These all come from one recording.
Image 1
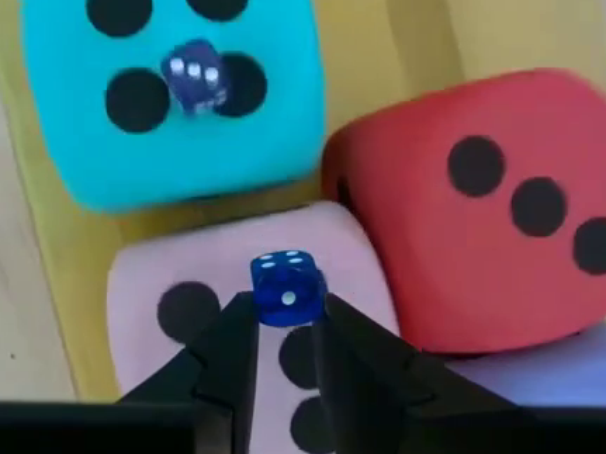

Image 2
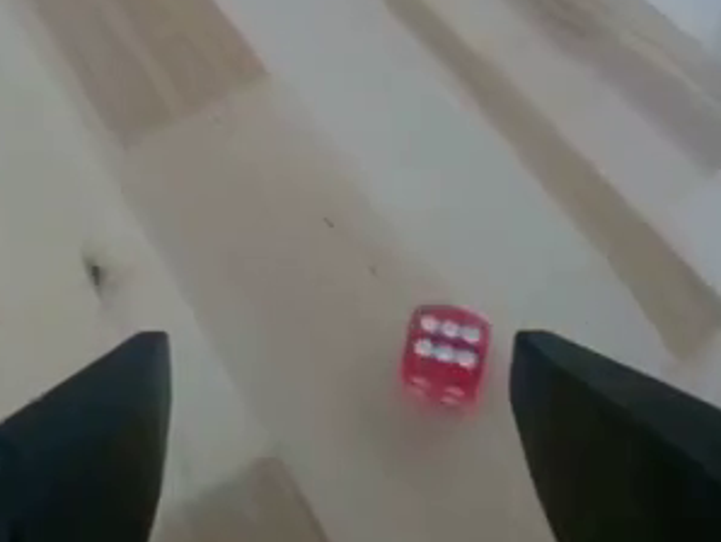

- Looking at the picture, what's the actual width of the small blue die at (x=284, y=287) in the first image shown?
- Roughly 1.6 cm.
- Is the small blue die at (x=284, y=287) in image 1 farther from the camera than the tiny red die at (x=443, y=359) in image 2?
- No.
